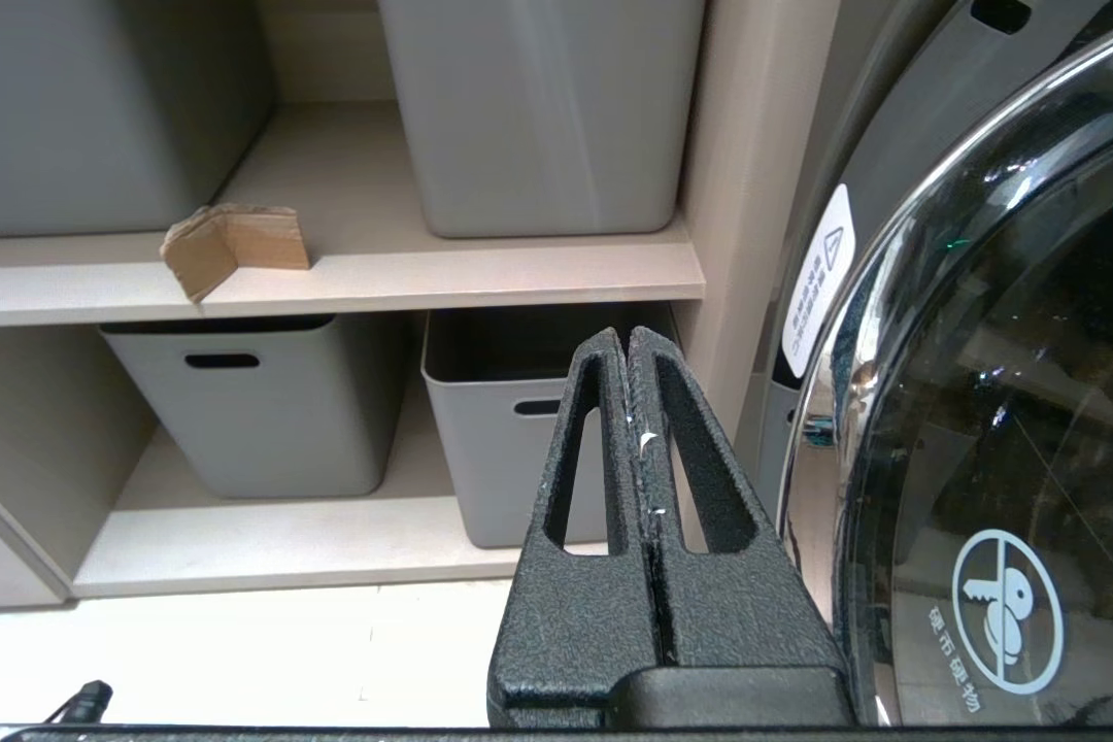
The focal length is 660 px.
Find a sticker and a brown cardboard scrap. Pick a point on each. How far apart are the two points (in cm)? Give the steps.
Sticker: pixel (827, 264), depth ≈ 29.4 cm
Brown cardboard scrap: pixel (235, 235), depth ≈ 54.6 cm
Offset across the image ≈ 40.0 cm
Depth offset = 54.6 − 29.4 = 25.2 cm
Distance = √(offset across the image² + depth offset²) = √(40.0² + 25.2²) = 47.3 cm
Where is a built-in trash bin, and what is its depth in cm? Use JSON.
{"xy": [272, 390], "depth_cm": 72.0}
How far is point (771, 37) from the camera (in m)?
0.368
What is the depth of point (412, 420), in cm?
94.6
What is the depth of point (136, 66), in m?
0.525
